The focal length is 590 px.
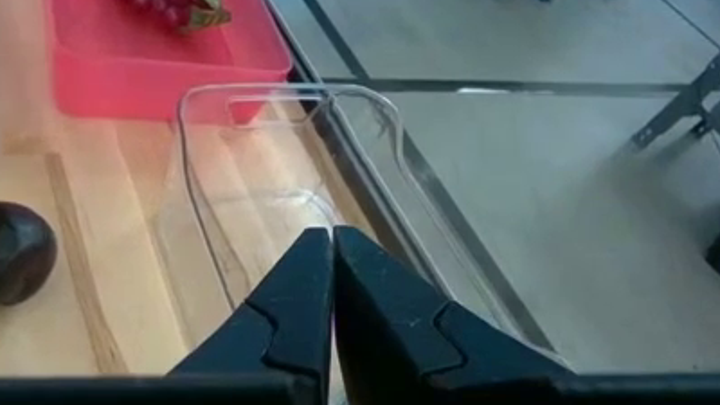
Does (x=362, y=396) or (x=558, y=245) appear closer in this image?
(x=362, y=396)

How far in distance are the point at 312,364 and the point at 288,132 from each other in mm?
469

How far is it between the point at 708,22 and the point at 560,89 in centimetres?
216.7

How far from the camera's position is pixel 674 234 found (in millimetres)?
2485

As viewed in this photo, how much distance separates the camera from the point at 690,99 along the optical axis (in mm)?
2717

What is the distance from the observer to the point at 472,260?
184.3cm

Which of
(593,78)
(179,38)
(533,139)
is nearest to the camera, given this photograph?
(179,38)

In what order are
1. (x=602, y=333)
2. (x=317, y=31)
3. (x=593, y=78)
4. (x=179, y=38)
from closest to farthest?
1. (x=179, y=38)
2. (x=602, y=333)
3. (x=317, y=31)
4. (x=593, y=78)

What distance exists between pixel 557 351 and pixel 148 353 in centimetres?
162.1

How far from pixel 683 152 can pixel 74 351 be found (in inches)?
126.63

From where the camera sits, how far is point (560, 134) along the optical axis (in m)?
2.611

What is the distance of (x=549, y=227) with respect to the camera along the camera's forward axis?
213.8 cm

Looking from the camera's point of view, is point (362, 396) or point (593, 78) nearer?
point (362, 396)

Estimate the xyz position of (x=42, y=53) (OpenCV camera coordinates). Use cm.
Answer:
(-25.9, -12.1, 44.2)

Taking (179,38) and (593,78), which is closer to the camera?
(179,38)

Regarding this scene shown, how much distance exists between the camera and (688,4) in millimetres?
4429

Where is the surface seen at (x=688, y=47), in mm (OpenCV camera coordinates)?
(2122, -1017, 4020)

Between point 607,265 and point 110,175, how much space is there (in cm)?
203.7

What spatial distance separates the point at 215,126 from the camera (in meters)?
0.483

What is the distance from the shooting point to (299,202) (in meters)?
0.474

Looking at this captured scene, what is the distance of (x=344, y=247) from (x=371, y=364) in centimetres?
2.3

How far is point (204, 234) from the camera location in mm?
419

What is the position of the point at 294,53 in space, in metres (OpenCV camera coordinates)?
(-0.066, -0.149, 0.572)
